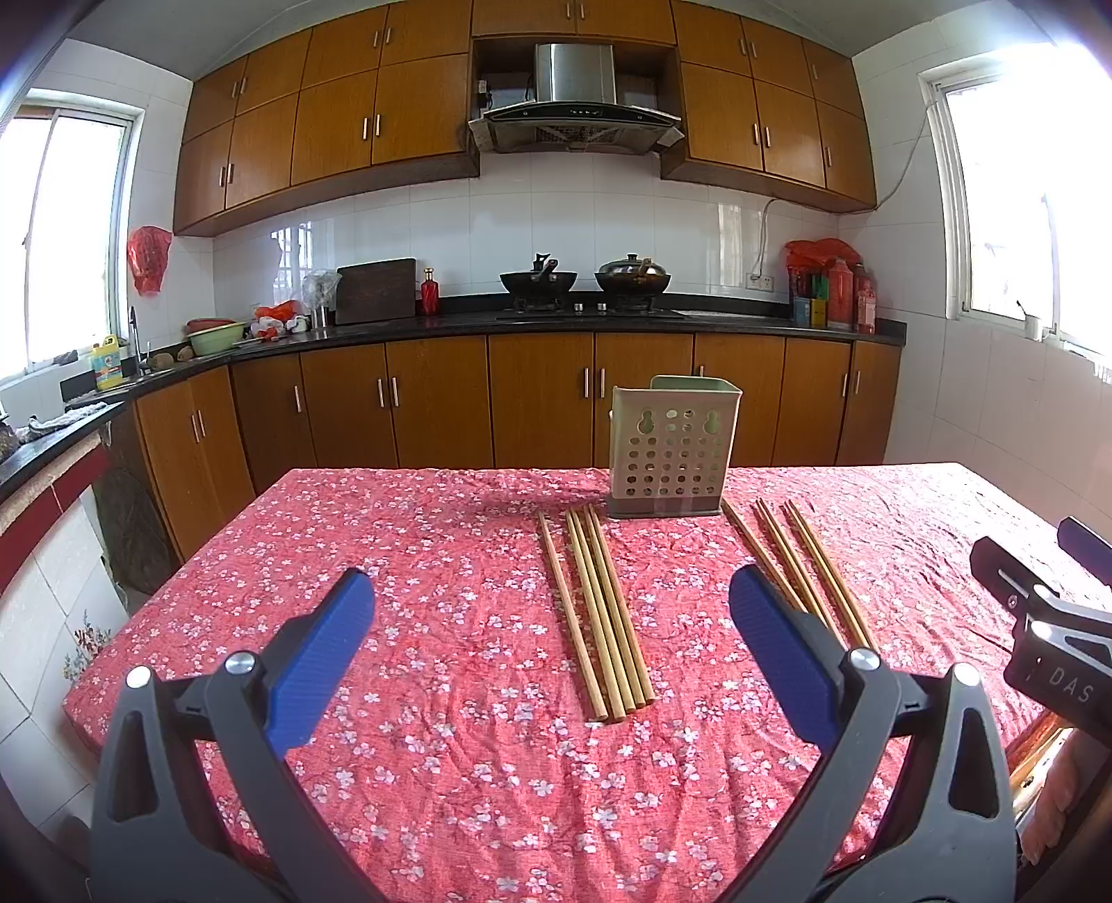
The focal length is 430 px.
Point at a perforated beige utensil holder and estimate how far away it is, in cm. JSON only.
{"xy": [673, 428], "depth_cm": 40.6}
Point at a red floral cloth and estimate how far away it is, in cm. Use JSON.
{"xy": [453, 763], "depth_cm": 18.5}
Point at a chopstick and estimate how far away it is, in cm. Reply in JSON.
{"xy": [565, 597], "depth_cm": 32.0}
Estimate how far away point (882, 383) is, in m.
1.53
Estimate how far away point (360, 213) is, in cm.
168.8
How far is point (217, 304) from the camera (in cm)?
175.6
